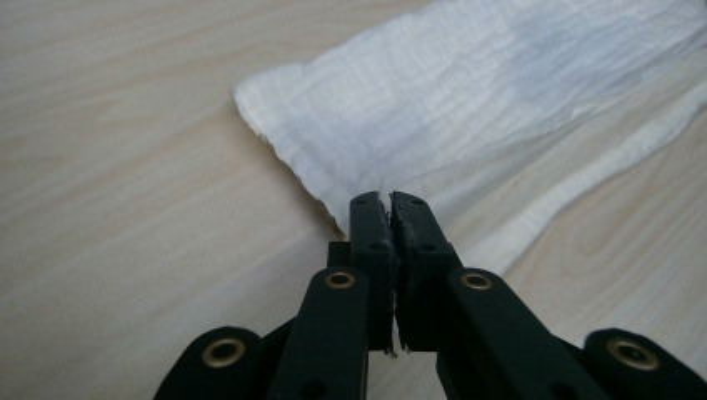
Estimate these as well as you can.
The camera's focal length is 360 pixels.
Could you estimate how far the surface at 315,75 is from the camera? Answer: approx. 18.7 cm
Is the surface at 225,72 nearer the camera than the surface at 404,189 is? Reply YES or NO. Answer: NO
If I'm looking through this camera, how far away is the surface at 687,302? Answer: approx. 14.0 cm
